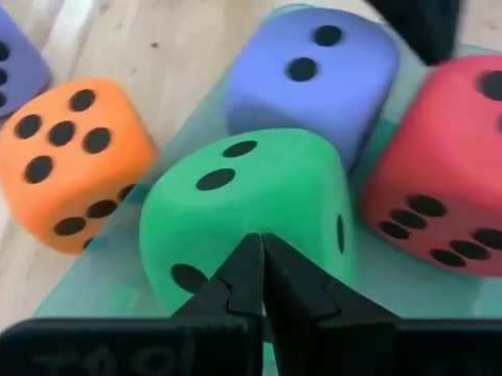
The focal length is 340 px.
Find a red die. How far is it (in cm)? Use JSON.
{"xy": [460, 202], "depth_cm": 13.2}
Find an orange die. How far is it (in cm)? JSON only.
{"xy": [74, 156], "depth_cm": 16.9}
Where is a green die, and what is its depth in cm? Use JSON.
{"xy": [260, 183], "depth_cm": 11.4}
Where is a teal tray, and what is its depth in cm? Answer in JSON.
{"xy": [103, 290], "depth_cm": 21.5}
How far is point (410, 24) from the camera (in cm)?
16.5
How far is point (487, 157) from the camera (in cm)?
12.7
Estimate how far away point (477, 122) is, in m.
0.13
